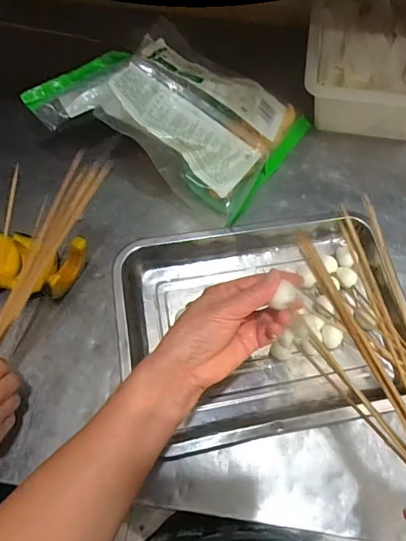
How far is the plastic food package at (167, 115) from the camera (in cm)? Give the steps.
Opposite edges: (31, 88), (234, 224)
Physical size ≈ 34.7 cm
Size in pixels = √((234 - 31)² + (224 - 88)²) = 244 px
Focal length ≈ 420 px
Depth = focal length · physical size / size in pixels = 420 · 34.7 / 244 = 59.7 cm
